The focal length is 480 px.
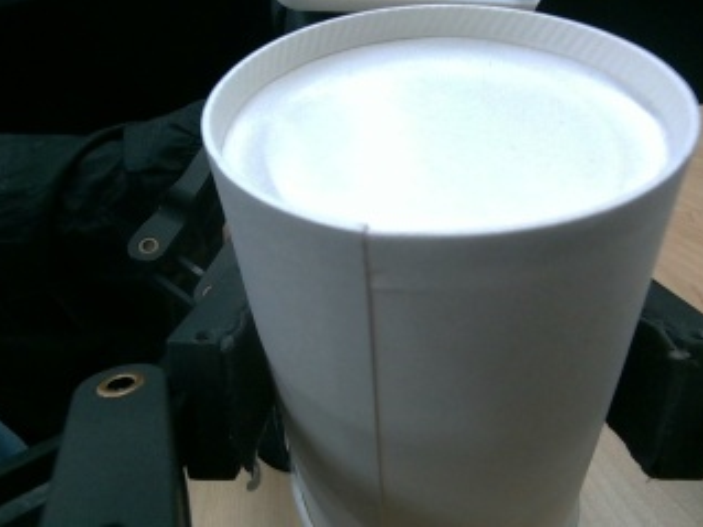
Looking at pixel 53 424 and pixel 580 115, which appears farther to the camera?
pixel 53 424

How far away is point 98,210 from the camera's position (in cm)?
31.6

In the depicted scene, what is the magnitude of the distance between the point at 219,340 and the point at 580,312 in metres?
0.047

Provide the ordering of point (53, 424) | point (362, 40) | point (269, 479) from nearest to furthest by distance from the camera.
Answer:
point (362, 40) < point (269, 479) < point (53, 424)

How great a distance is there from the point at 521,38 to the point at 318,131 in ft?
0.119

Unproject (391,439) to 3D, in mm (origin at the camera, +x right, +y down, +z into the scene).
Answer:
(5, 22, 61)

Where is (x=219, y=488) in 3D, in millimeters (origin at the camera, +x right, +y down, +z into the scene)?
(-75, 130, 282)

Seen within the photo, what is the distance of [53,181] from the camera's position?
31.4 cm

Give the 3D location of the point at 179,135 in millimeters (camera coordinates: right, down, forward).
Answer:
(-103, -78, 298)

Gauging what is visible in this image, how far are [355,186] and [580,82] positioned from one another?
3.6cm

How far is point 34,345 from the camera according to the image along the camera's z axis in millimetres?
342

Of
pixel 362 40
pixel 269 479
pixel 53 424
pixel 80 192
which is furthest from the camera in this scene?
pixel 53 424

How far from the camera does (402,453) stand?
0.062m

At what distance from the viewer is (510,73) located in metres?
0.068

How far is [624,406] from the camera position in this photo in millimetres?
75

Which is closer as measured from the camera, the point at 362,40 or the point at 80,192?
the point at 362,40

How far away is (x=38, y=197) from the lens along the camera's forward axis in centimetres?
31.5

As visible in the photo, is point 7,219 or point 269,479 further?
point 7,219

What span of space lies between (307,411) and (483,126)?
0.149 feet

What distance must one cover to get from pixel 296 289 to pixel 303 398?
0.82 inches

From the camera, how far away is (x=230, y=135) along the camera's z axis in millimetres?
63

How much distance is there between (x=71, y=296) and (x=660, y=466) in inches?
14.81

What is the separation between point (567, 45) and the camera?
6.9 centimetres
